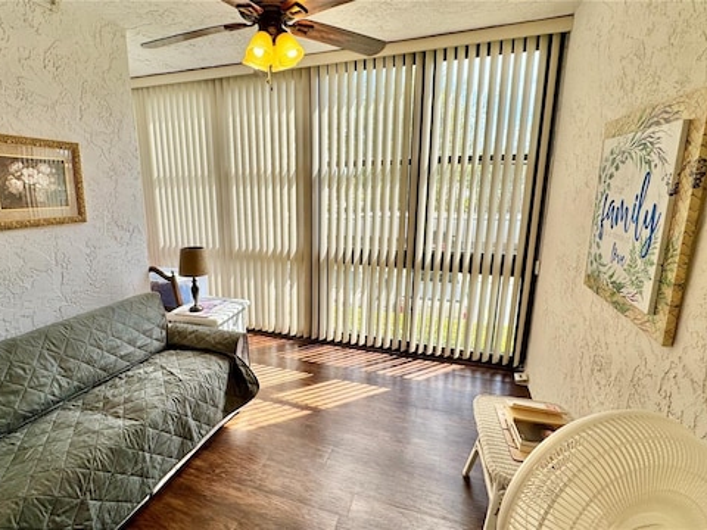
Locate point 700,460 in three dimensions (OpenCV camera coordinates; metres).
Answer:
(0.52, 0.30, 0.63)

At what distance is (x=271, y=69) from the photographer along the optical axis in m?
1.60

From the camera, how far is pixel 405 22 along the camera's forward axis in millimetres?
2466

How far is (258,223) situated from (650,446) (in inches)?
125

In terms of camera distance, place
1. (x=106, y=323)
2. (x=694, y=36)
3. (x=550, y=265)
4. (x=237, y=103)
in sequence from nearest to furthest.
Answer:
(x=694, y=36), (x=106, y=323), (x=550, y=265), (x=237, y=103)

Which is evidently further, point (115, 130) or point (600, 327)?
point (115, 130)

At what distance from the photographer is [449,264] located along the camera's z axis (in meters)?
3.11

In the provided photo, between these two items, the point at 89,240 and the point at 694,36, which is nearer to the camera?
the point at 694,36

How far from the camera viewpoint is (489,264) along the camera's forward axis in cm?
305

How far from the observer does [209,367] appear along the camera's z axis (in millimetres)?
2058

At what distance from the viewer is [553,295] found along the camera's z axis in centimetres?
253

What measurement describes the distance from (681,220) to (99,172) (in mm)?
2808

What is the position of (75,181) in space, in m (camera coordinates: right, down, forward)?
(-1.69, -0.50, 1.97)

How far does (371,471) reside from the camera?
1960 millimetres

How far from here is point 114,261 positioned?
7.45 ft

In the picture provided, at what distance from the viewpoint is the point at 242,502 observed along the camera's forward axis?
66.4 inches

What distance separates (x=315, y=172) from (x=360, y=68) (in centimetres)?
90

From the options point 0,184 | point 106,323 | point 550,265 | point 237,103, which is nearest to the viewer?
point 0,184

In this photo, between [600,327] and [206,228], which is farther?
[206,228]

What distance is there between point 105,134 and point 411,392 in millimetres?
2783

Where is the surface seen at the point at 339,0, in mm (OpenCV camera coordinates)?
(-66, -1035, 1409)

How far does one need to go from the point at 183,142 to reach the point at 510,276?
3.21m

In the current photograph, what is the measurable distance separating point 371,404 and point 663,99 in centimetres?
217
